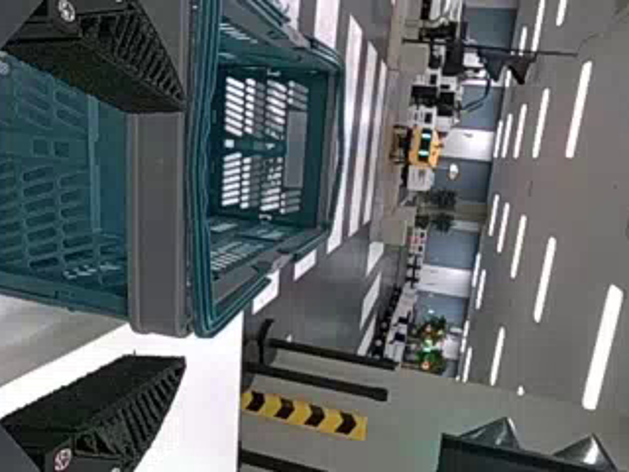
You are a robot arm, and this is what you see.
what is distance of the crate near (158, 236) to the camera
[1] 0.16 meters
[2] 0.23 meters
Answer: 2
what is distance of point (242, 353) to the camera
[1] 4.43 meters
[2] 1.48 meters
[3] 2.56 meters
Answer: 3
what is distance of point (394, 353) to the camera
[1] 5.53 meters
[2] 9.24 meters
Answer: 2
